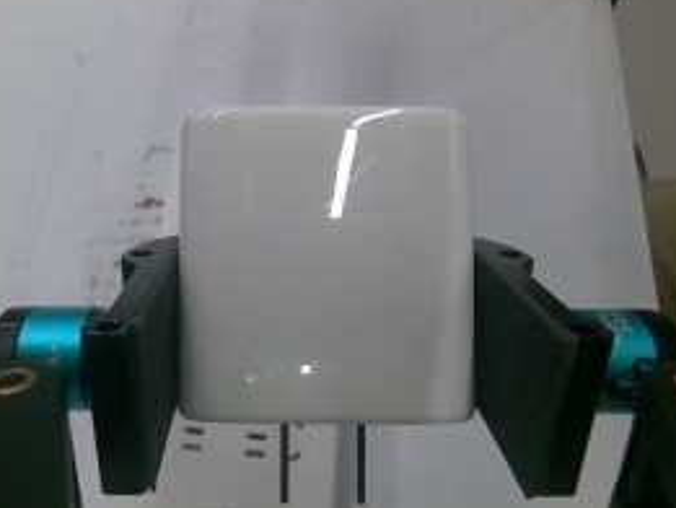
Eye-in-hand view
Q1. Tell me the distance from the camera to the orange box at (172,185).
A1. I don't see the orange box anywhere in the frame.

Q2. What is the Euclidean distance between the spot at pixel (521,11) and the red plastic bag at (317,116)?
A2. I'd need a view that shows the red plastic bag, and this one doesn't.

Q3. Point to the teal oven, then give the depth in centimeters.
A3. I can't see the teal oven here.

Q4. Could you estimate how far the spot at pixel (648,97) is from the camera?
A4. Roughly 109.6 centimeters

